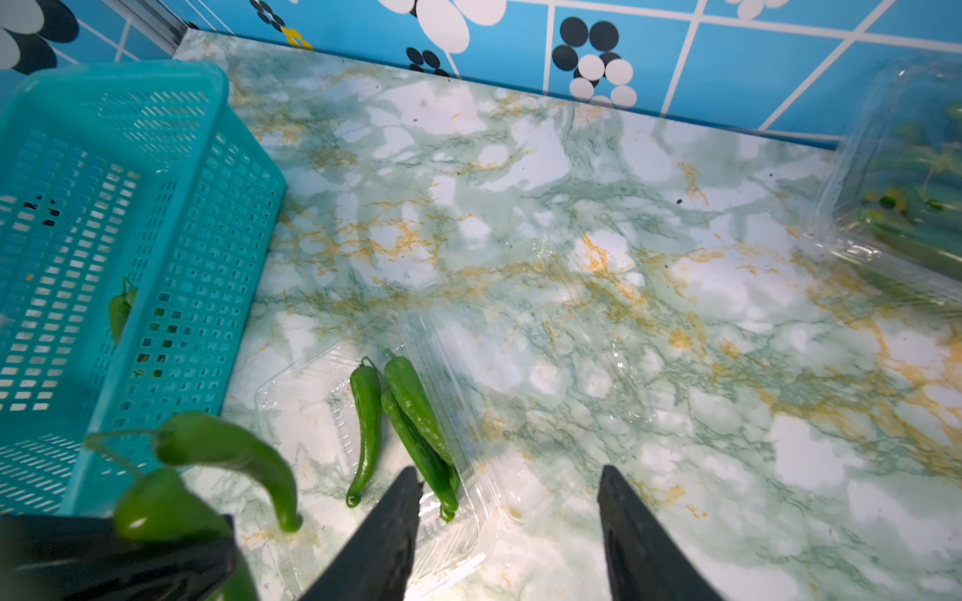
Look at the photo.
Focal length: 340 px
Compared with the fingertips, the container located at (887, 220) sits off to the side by 24.3 cm right.
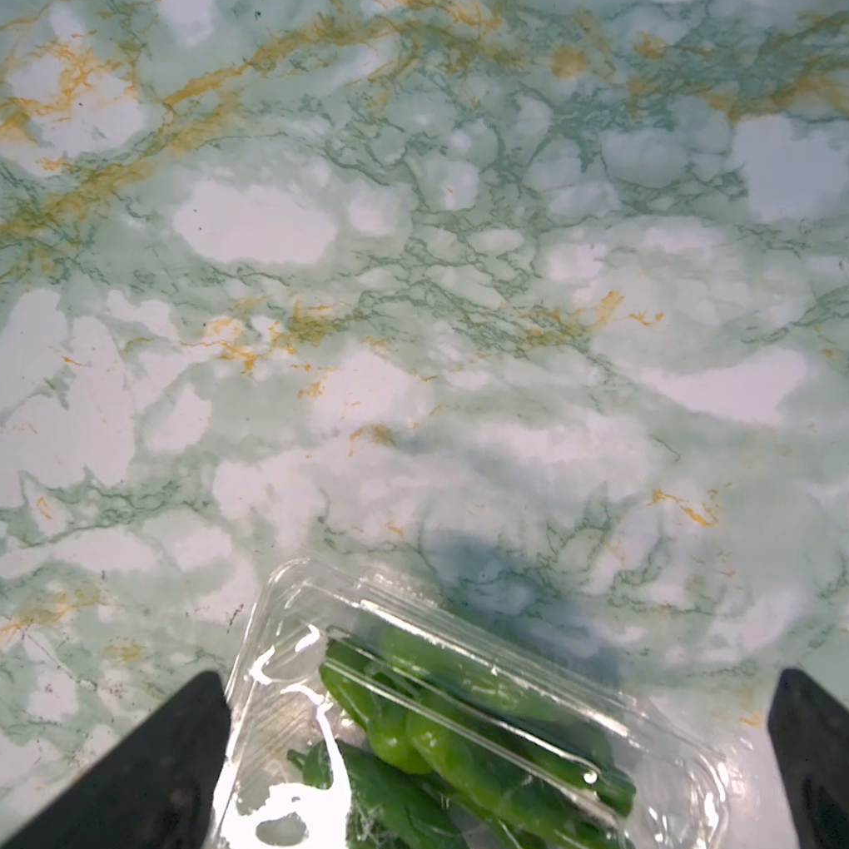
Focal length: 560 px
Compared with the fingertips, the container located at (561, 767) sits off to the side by 3.0 cm right.
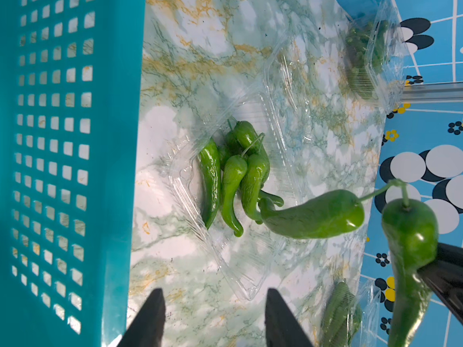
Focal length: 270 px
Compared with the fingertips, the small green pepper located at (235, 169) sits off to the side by 2.7 cm right.
